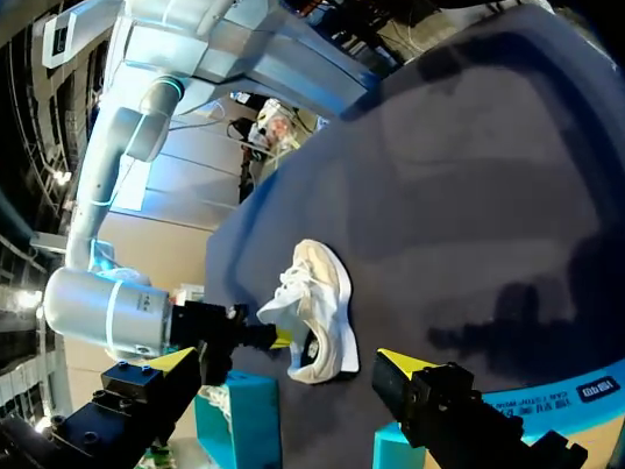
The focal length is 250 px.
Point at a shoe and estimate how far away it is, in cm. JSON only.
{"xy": [318, 306], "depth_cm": 40.9}
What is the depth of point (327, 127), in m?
0.581
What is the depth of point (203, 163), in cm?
253.6
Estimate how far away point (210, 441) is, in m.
0.689
